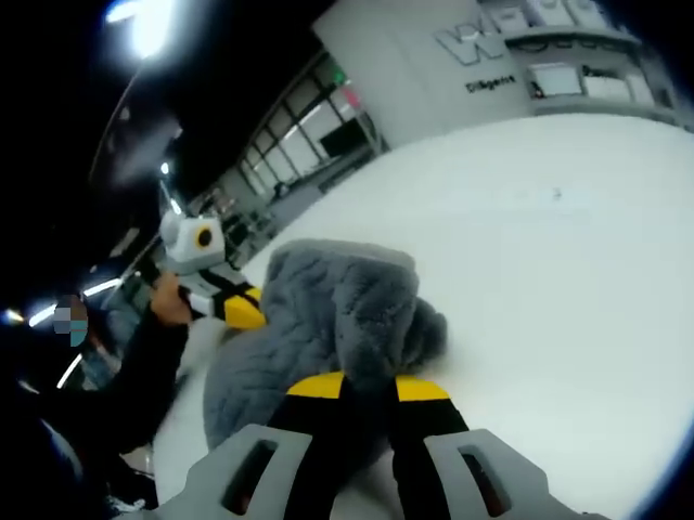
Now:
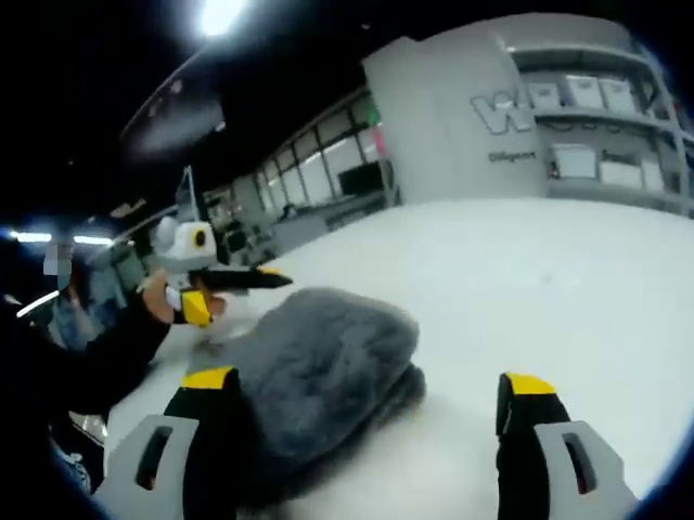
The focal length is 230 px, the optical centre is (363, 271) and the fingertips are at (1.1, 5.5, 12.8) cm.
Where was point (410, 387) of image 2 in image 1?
[425, 340]
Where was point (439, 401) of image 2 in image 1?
[465, 352]
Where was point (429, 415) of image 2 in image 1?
[455, 371]
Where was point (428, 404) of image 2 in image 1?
[455, 357]
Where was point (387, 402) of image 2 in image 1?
[403, 362]
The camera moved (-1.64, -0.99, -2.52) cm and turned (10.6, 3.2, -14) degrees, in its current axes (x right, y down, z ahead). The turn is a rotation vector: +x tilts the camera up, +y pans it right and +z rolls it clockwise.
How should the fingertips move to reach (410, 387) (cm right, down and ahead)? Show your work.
In image 1: (425, 340)
Lens distortion: too large to triangulate
Depth ≈ 16.1 cm
Right of the camera ≈ 3.7 cm
Down from the camera ≈ 9.1 cm
Offset = (right, down, depth) - fingertips = (3.7, 9.1, 16.1) - (1.1, 5.5, 12.8) = (2.6, 3.6, 3.3) cm
If I closed now, would that point be between the fingertips? no
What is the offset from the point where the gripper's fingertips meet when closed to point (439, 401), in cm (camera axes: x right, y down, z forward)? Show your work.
In image 1: (465, 352)
Lens distortion: too large to triangulate
Depth ≈ 14.4 cm
Right of the camera ≈ 5.7 cm
Down from the camera ≈ 9.7 cm
Offset = (right, down, depth) - fingertips = (5.7, 9.7, 14.4) - (1.1, 5.5, 12.8) = (4.6, 4.2, 1.6) cm
If I closed now, would that point be between the fingertips? no
